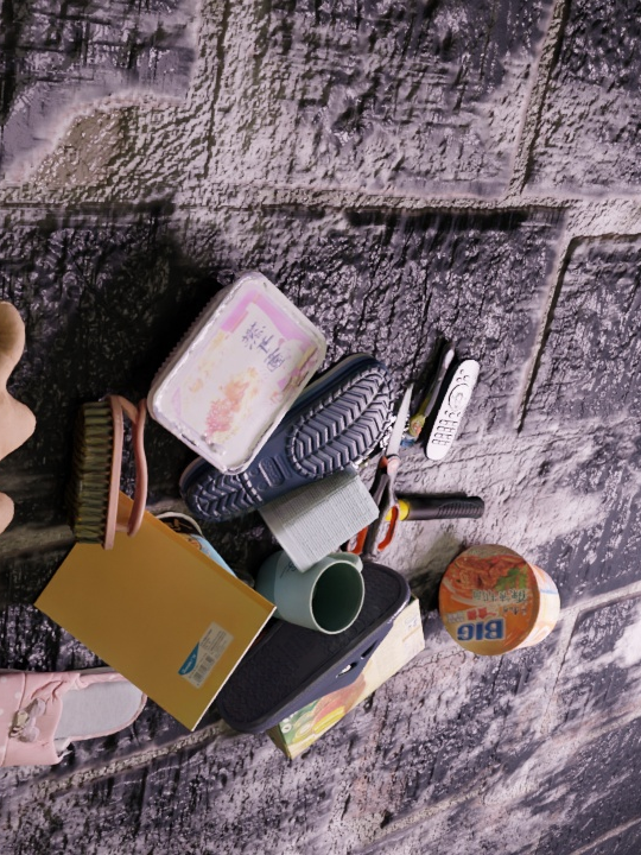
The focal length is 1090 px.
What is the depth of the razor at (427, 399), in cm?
131.7
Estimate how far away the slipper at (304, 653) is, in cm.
130.2
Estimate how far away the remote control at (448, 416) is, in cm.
134.7
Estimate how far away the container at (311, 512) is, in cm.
119.9
